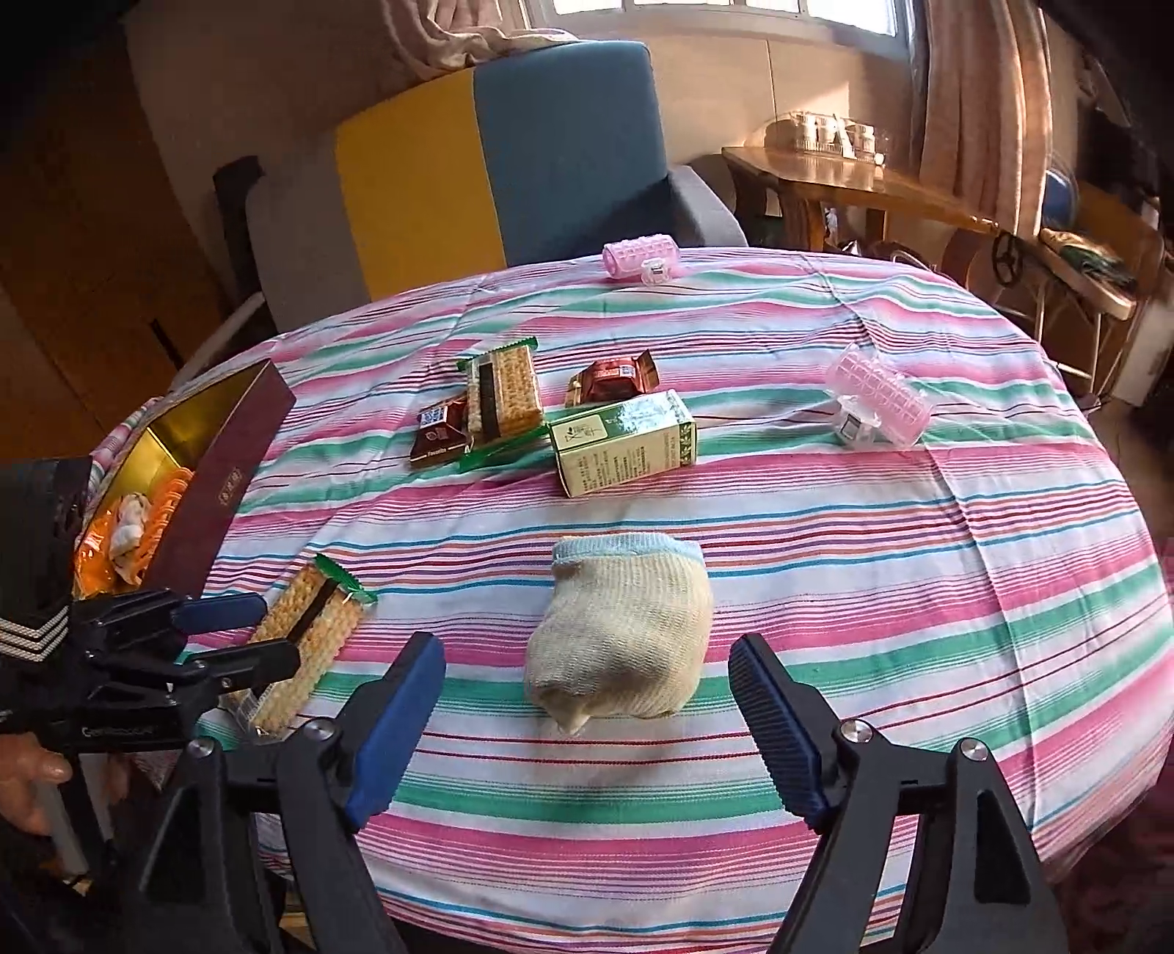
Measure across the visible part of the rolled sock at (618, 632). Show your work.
Real size ≈ 5.9 cm
Edge pixels: (618, 534), (618, 717)
Apparent size = 717 - 534 = 183 px
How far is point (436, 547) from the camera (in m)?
0.231
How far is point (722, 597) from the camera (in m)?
0.188
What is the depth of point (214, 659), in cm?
12.9
